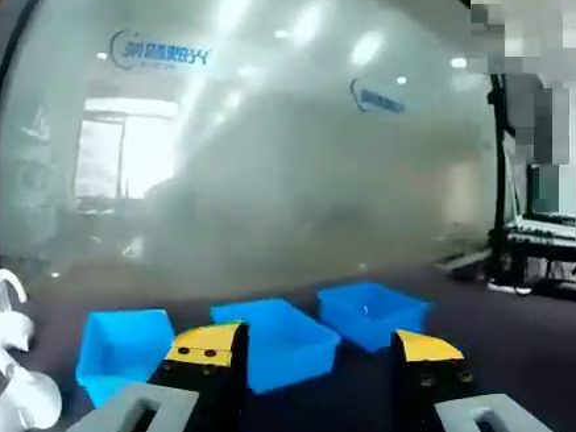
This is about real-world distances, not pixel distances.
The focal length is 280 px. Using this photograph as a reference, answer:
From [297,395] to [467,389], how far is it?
26.5cm

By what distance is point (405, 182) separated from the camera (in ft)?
2.784

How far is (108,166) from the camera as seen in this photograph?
1.633 ft

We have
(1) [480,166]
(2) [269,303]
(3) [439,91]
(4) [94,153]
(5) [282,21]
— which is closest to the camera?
(2) [269,303]

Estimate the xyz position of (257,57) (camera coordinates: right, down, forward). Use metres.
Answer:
(-0.083, -0.382, 0.600)

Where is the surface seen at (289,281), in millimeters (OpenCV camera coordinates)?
(1, 163, 691)

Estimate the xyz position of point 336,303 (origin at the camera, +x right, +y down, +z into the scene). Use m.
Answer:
(0.079, 0.147, 0.447)

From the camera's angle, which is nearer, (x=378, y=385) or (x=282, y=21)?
(x=378, y=385)

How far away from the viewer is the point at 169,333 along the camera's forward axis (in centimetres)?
34.6

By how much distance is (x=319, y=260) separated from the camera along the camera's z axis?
0.728m

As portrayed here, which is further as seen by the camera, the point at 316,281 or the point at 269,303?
the point at 316,281

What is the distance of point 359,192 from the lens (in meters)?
0.767

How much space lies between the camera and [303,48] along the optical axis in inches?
25.38

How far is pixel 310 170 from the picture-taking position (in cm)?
69.3

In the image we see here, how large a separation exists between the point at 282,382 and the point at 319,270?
0.459 meters

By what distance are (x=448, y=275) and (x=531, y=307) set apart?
326 millimetres

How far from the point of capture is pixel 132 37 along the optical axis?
475 millimetres

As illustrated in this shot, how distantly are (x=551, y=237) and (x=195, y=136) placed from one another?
0.916 metres

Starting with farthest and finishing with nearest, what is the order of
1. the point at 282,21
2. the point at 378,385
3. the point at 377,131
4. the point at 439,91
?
the point at 439,91 > the point at 377,131 > the point at 282,21 > the point at 378,385

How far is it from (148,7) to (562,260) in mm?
1238

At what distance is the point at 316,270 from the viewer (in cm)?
72.5

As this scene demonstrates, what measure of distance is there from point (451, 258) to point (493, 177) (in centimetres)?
58.3
